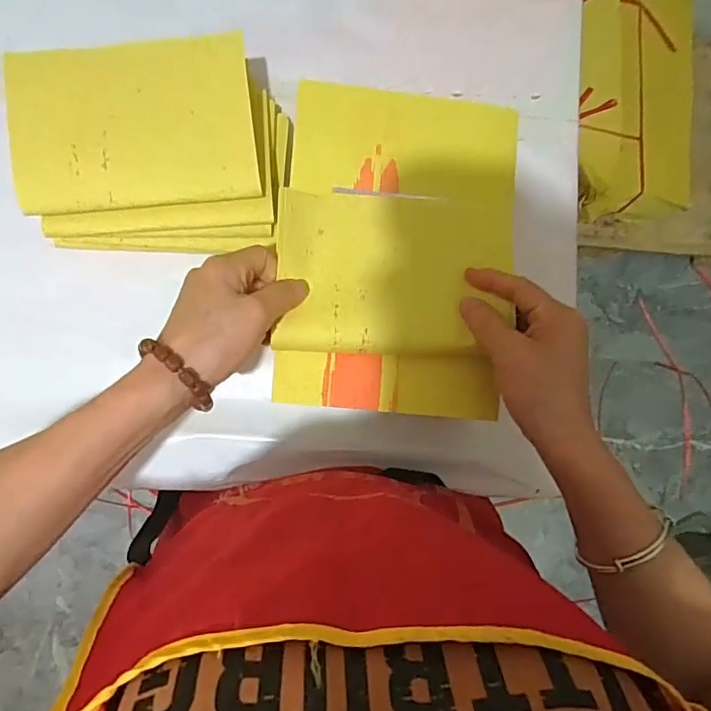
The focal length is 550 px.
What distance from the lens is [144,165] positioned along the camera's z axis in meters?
0.371

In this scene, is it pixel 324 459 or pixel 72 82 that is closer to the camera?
pixel 72 82

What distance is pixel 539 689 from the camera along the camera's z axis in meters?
0.175

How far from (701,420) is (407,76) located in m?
1.368

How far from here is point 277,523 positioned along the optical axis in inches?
11.09

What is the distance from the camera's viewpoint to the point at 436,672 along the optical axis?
182 mm

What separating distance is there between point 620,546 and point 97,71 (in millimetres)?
445

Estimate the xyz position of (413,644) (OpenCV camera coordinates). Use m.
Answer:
(0.020, 0.101, 0.190)

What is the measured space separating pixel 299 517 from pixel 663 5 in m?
1.363

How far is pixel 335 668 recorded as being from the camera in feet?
0.592

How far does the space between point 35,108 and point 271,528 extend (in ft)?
1.034

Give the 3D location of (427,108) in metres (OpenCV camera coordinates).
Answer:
(0.050, -0.173, 0.382)

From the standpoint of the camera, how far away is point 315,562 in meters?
0.232

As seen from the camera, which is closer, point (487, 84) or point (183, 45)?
point (183, 45)

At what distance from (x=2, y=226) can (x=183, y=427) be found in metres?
0.219

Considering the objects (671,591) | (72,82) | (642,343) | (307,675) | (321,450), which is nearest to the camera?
(307,675)

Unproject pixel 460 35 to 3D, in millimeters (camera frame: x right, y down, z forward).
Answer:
(93, -281, 479)

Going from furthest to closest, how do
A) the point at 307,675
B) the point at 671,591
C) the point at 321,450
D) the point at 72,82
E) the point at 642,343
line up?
the point at 642,343, the point at 321,450, the point at 72,82, the point at 671,591, the point at 307,675

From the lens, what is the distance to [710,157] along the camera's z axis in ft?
4.516

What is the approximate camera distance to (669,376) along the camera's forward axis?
56.95 inches

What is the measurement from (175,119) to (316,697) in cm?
35.4

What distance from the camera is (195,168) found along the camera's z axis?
37.3 centimetres

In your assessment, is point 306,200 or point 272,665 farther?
point 306,200
